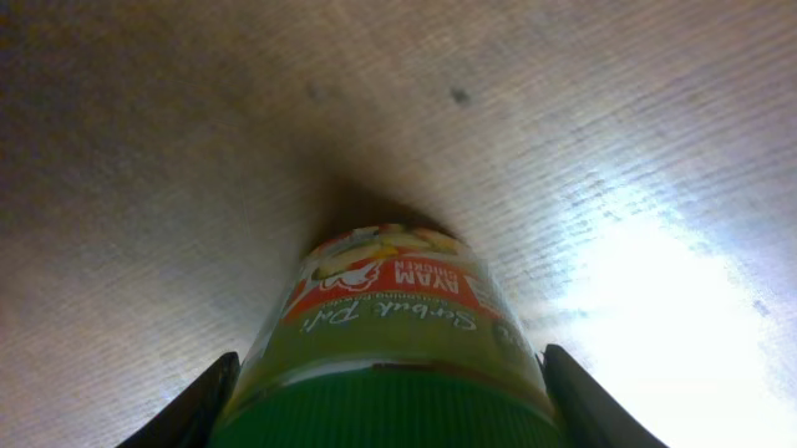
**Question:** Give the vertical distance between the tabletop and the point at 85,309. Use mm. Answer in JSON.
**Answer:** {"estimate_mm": 0}

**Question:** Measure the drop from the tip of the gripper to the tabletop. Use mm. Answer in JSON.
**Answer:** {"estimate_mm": 31}

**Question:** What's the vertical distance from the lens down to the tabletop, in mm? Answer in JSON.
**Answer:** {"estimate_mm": 107}

